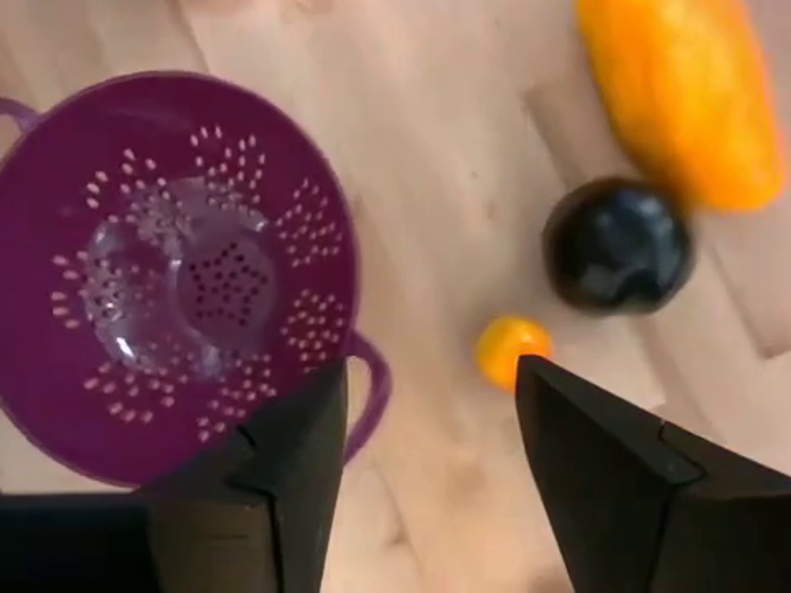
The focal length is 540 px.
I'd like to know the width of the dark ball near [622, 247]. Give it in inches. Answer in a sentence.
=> Edge to edge, the dark ball near [622, 247] spans 2.1 inches.
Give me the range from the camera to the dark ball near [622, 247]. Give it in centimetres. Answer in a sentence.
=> Seen from the camera, the dark ball near [622, 247] lies at a depth of 20.0 centimetres.
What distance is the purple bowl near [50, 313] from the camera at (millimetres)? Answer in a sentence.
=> The purple bowl near [50, 313] is at a depth of 221 millimetres.
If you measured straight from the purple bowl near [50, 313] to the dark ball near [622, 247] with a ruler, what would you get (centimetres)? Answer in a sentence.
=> The estimated distance from the dark ball near [622, 247] to the purple bowl near [50, 313] is 22.9 centimetres.
